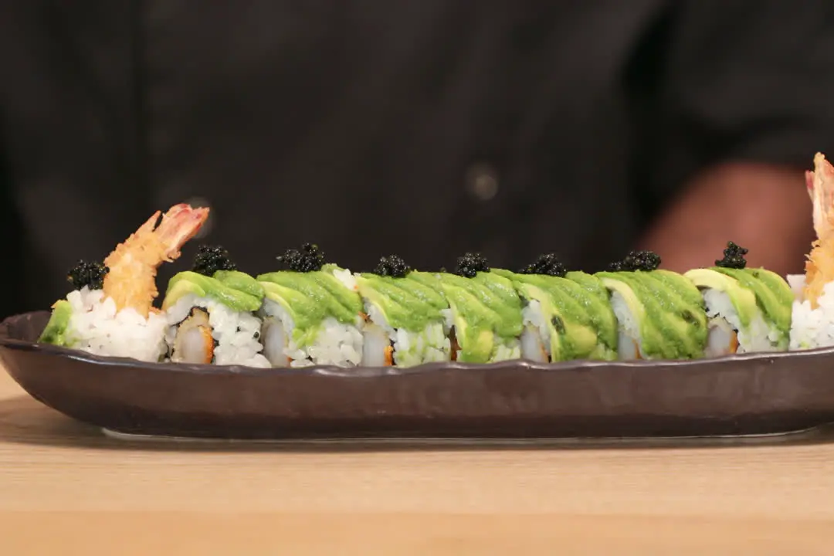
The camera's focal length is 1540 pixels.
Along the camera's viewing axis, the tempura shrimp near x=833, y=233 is 49.5 cm out.
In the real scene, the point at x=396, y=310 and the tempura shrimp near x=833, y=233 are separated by 14.3 cm, point to point.
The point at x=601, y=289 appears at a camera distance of 49.3 cm.
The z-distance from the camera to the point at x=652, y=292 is 49.0 cm.
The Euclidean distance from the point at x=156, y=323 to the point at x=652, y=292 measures 15.7 cm.
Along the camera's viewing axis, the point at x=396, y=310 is 48.0 cm out.
